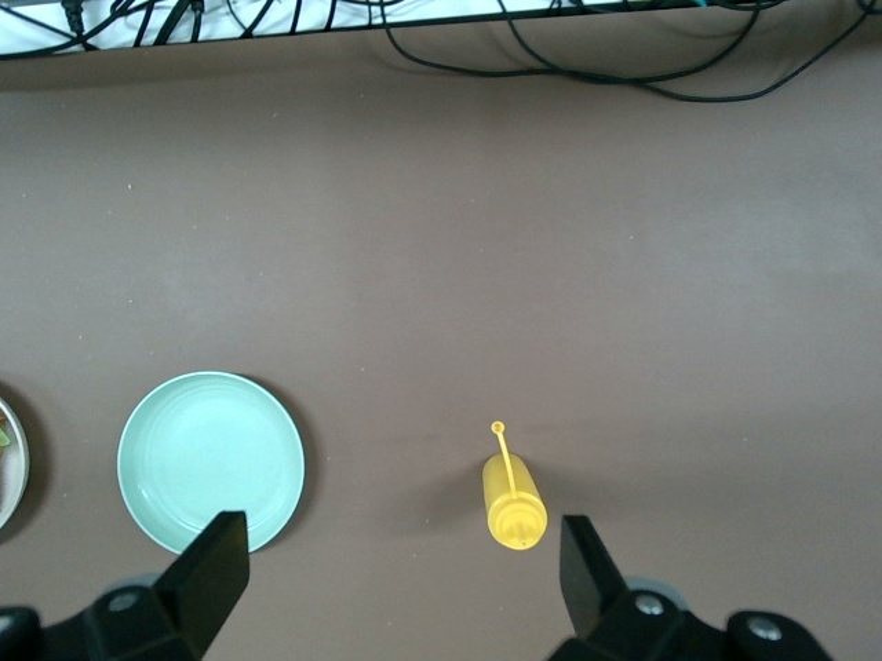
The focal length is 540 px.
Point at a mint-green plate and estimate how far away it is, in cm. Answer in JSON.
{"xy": [210, 444], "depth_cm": 57.2}
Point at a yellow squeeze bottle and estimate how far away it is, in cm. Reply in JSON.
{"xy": [516, 510], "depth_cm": 41.8}
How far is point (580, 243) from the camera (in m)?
0.561
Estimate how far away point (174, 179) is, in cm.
57.7
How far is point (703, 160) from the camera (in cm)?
55.6
